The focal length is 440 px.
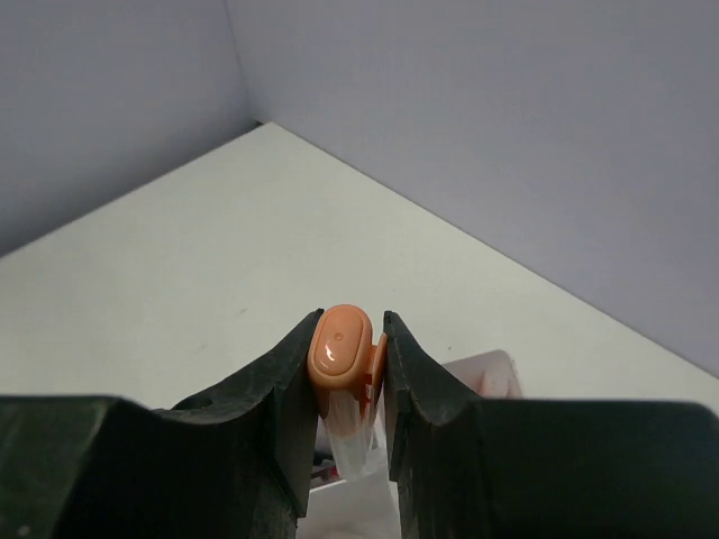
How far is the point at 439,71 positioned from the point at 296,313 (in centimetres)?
29.3

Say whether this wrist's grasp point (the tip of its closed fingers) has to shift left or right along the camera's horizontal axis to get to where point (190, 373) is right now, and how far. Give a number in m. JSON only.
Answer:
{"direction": "left", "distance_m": 0.171}

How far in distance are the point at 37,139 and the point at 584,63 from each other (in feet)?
2.086

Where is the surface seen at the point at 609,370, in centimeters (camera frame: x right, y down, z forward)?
(23.2, 10.0, 42.3)

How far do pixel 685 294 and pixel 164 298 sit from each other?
0.527 metres

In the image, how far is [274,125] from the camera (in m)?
0.743

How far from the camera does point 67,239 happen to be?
569 millimetres

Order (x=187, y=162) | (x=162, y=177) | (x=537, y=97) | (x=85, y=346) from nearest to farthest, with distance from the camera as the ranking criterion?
(x=537, y=97)
(x=85, y=346)
(x=162, y=177)
(x=187, y=162)

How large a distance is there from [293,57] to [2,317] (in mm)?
475

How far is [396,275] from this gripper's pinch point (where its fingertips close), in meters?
0.363

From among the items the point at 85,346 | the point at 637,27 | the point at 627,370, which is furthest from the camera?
the point at 85,346

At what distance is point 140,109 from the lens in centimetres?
63.8

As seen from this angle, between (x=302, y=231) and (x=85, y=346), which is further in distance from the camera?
(x=302, y=231)

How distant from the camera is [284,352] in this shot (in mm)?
106

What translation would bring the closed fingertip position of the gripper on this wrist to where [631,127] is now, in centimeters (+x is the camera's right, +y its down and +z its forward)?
(21.3, -12.9, 19.5)

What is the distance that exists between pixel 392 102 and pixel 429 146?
6.8cm

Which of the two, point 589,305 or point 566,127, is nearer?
point 566,127

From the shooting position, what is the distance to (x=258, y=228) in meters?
0.571

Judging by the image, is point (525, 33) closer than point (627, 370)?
Yes

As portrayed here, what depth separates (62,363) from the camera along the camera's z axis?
0.445 meters

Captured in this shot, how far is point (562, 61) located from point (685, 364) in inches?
12.26

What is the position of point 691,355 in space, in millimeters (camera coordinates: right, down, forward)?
(311, 86, 421)

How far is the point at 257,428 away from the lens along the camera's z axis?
0.068 meters

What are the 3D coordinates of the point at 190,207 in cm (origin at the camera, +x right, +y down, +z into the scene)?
(-24.6, -8.1, 60.4)

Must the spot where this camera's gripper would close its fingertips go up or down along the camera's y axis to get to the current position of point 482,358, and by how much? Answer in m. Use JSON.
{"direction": "down", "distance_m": 0.042}

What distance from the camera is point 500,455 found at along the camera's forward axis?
0.031 m

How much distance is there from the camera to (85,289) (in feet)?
1.675
